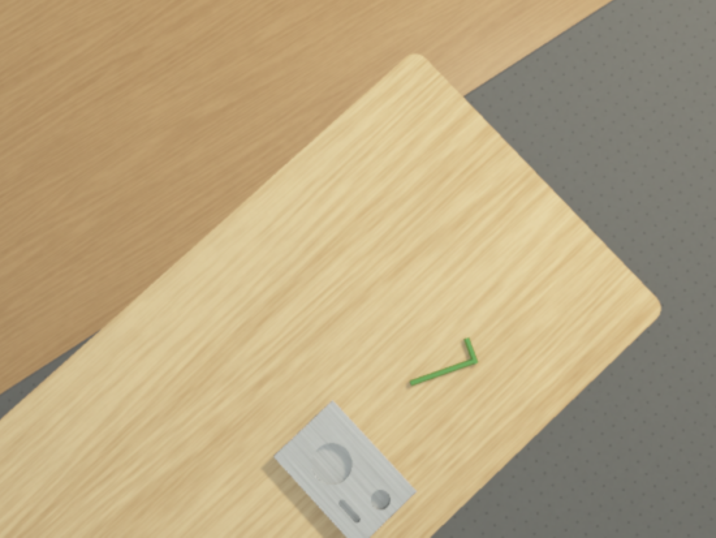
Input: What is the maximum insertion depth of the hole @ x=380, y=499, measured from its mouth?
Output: 1 cm
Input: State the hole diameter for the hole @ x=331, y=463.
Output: 3 cm
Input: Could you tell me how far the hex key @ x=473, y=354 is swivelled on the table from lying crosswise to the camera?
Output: 19 degrees
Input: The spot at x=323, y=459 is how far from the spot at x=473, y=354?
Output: 13 cm
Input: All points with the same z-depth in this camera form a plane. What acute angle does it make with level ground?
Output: 7 degrees
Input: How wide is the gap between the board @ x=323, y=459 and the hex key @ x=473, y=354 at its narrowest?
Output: 5 cm
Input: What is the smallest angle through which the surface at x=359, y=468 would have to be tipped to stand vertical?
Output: 90 degrees
